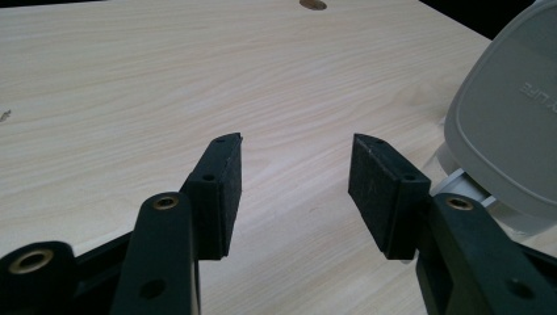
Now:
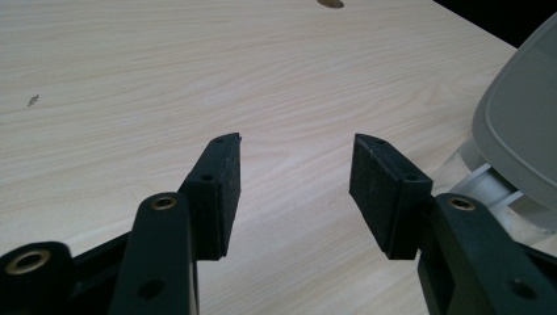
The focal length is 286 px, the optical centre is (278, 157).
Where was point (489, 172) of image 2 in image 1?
[463, 177]
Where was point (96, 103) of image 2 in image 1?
[71, 116]
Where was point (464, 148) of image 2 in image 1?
[440, 152]
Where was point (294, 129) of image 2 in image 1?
[275, 135]
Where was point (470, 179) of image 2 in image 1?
[446, 183]
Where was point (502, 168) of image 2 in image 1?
[475, 173]
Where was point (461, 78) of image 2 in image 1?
[444, 76]
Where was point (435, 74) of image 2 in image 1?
[418, 73]
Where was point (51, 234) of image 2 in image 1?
hidden
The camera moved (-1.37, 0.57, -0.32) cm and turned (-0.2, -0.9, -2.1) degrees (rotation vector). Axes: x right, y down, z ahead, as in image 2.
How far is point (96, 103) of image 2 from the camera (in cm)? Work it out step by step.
Same point in image 1: (71, 116)
Lens distortion: small
Corrected for the turn = (71, 116) rotated by (0.2, 0.9, 2.1) degrees = (79, 108)
Shift in x = 79 − 96 = -17 px
Pixels from centre = 79 − 278 = -199 px
Depth = (focal length × move right − pixels from centre × move ahead) / shift = (286 × (-1.37) − (-199) × (-0.32)) / (-17) = (-391.82 − 63.68) / (-17) = -455.5 / (-17) = 26.8 cm
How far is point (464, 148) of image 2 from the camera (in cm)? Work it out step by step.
Same point in image 1: (440, 152)
Lens distortion: small
Corrected for the turn = (440, 152) rotated by (0.2, 0.9, 2.1) degrees = (446, 157)
Shift in x = 446 − 464 = -18 px
Pixels from centre = 446 − 278 = 168 px
Depth = (focal length × move right − pixels from centre × move ahead) / shift = (286 × (-1.37) − 168 × (-0.32)) / (-18) = (-391.82 − (-53.76)) / (-18) = -338.06 / (-18) = 18.8 cm
